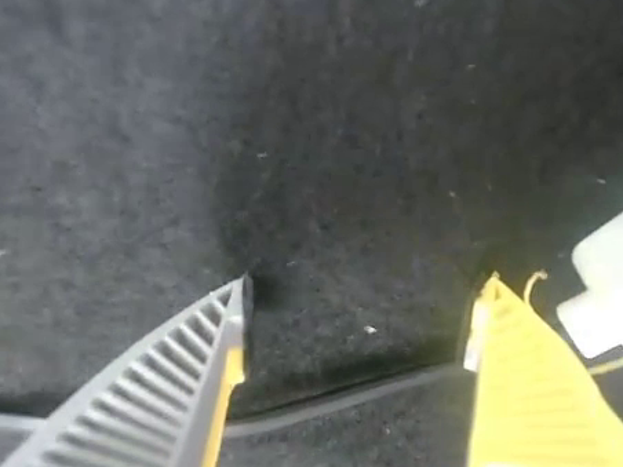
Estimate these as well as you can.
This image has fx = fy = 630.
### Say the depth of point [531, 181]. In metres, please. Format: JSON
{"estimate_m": 0.119}

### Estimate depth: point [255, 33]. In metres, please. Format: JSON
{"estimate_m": 0.104}

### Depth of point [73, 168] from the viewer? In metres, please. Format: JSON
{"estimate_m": 0.114}

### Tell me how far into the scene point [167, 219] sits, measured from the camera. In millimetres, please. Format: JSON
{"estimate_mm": 120}

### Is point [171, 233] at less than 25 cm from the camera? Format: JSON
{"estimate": true}

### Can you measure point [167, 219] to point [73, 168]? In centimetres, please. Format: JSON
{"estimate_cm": 1.9}

